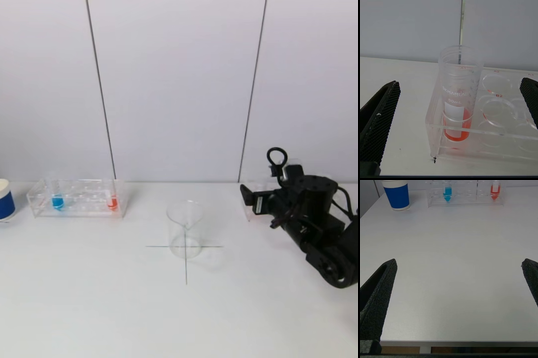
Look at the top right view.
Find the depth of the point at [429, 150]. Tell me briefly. Looks like 18.8 cm.
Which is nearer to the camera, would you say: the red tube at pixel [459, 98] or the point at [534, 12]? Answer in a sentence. Pretty sure it's the red tube at pixel [459, 98].
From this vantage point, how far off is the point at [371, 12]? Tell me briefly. Roughly 25.9 cm from the viewpoint.
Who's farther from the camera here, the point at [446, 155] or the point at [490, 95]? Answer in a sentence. The point at [490, 95] is further away.
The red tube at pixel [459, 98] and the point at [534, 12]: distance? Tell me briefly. approx 19.7 cm
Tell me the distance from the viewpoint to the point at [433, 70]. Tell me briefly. About 29.2 cm.
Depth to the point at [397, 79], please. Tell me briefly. Around 27.5 cm.
